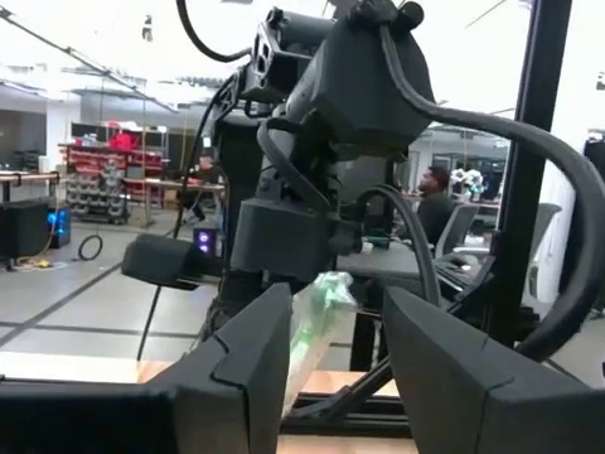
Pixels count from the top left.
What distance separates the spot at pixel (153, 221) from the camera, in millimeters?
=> Roughly 4950 mm from the viewpoint.
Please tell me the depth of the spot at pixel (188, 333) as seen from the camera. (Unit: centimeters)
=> Maybe 257.4 cm.
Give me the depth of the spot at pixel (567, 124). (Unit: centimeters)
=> Approximately 340.9 cm.
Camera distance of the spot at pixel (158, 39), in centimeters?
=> Maybe 456.7 cm.
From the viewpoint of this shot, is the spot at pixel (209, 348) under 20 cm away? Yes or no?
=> yes
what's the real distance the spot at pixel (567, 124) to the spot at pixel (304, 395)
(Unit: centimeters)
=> Roughly 374.7 cm in a straight line.
